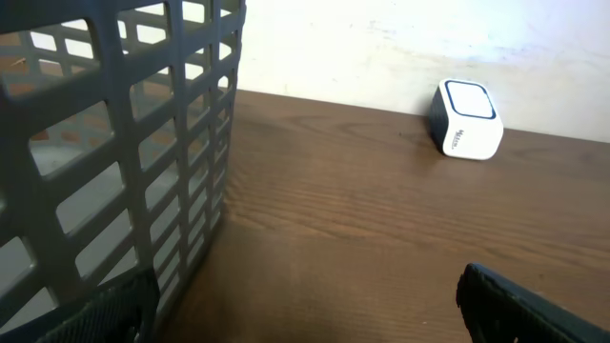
What's the depth of the point at (43,105) in this frame (centimetres)? Just the number.
7.9
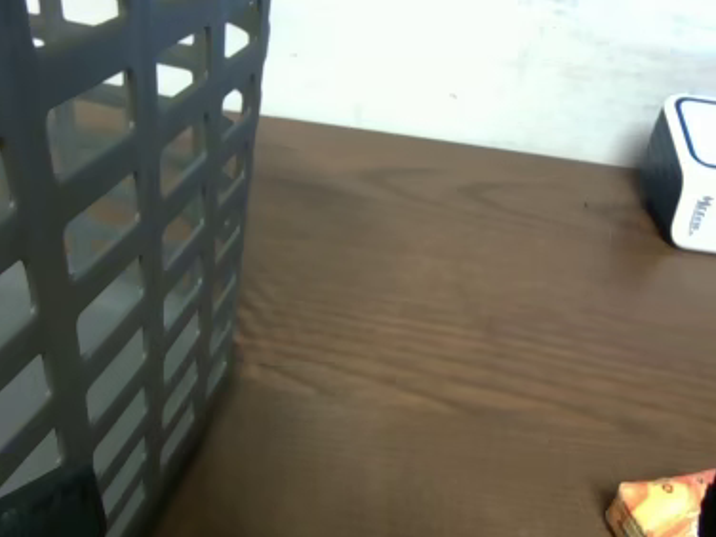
What's the depth of the point at (671,309) in this frame (centimetres)? Just the number.
40.8
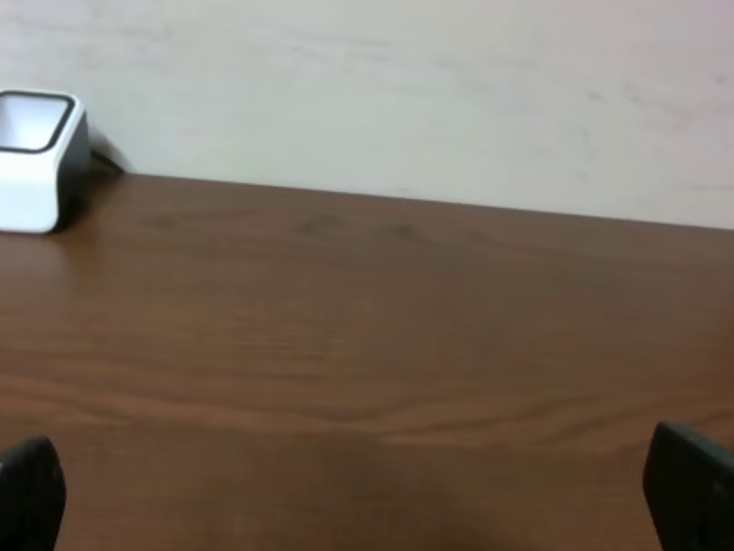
What's the depth of the point at (660,391) in this frame (centimetres)? Just the number.
39.7
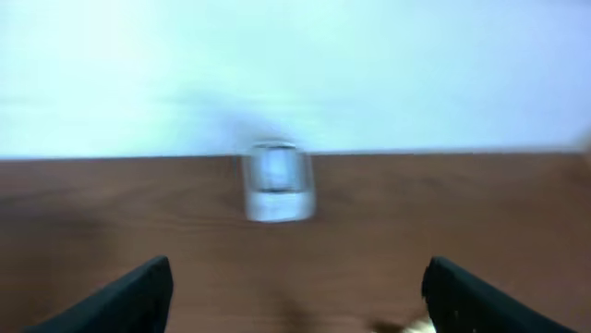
What's the depth of the point at (305,292) in this frame (centimetres)? Just the number.
48.2
